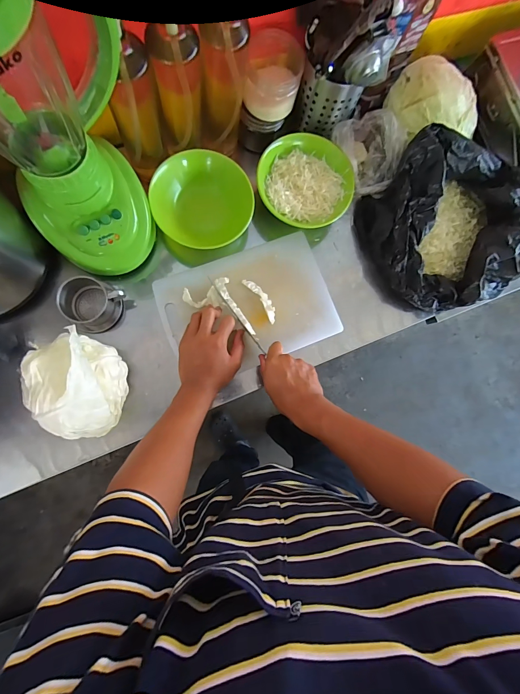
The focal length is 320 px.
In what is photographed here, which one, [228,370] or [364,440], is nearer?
[364,440]

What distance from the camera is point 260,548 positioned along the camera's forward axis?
29.8cm

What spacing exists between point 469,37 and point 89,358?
0.932 meters

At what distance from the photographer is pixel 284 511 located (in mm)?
358

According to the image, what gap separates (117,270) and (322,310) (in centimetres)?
37.0

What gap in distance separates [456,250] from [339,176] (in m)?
0.266

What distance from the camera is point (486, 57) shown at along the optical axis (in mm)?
600

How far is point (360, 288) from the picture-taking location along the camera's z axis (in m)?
0.616

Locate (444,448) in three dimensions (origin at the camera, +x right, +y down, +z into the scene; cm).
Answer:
(80.9, 44.5, 139.9)

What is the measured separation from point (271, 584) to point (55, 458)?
18.38 inches

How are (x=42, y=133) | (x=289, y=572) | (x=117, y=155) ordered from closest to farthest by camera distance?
(x=289, y=572) → (x=42, y=133) → (x=117, y=155)

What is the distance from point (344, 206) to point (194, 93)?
0.294m

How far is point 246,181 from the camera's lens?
0.549 metres

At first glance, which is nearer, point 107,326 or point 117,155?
point 117,155

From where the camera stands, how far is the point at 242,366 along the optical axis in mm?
555

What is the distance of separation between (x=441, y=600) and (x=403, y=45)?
784 mm

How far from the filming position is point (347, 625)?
20.0 cm

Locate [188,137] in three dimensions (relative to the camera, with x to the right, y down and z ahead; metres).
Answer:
(-0.119, -0.348, 0.530)

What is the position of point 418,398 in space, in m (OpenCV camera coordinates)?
(0.706, 0.232, 1.422)

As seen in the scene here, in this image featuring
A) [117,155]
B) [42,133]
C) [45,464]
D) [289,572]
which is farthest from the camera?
[45,464]

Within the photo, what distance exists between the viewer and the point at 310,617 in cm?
20.6

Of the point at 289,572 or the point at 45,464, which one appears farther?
the point at 45,464

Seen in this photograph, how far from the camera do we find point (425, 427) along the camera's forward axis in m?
1.414
